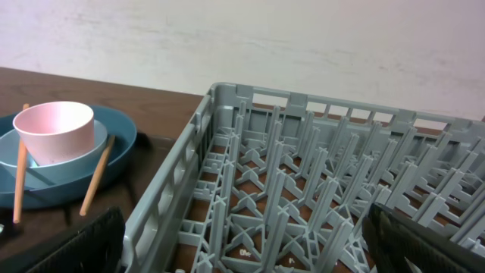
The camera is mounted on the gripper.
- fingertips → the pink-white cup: 31cm
